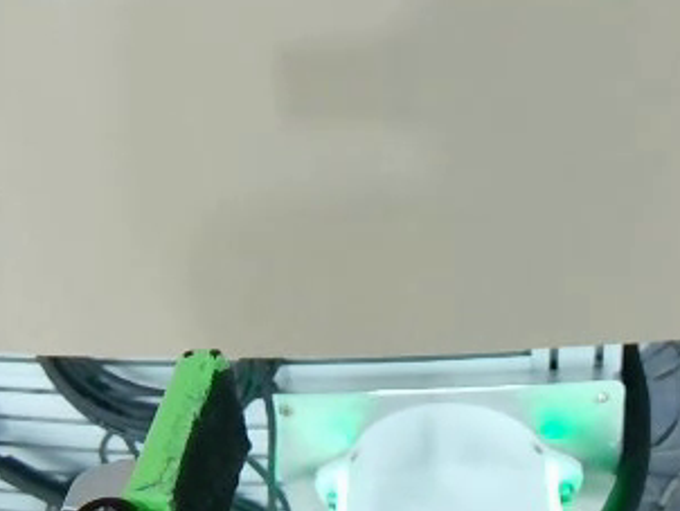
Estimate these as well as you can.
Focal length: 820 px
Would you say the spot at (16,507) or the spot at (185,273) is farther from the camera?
the spot at (16,507)
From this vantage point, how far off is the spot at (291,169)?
about 304 mm
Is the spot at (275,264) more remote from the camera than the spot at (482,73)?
yes
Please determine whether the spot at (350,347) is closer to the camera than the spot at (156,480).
no
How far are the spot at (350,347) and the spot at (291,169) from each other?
about 85 mm
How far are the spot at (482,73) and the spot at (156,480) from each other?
about 205 mm
